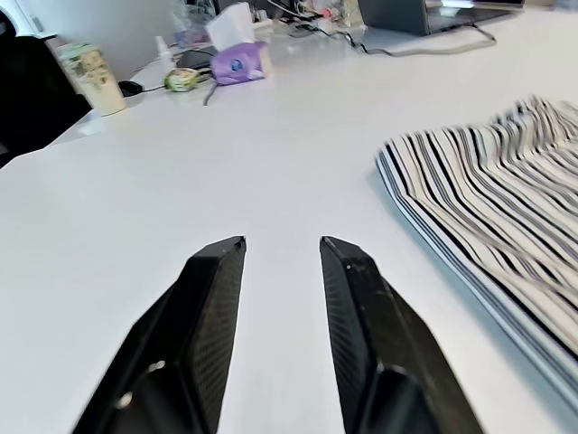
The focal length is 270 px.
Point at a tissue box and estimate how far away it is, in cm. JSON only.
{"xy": [244, 62], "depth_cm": 62.0}
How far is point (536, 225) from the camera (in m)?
0.198
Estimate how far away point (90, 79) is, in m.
0.615
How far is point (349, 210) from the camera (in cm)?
26.1
